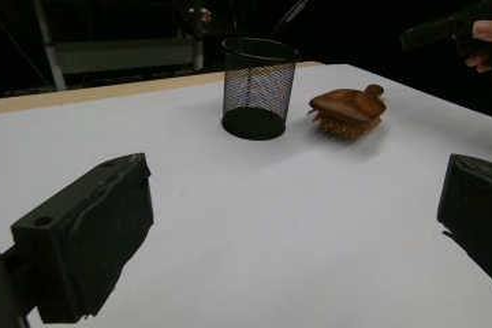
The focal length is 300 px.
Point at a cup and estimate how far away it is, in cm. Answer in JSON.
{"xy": [257, 111], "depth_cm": 33.9}
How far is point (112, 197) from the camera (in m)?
0.071
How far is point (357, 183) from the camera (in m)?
0.311
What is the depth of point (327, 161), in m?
0.340
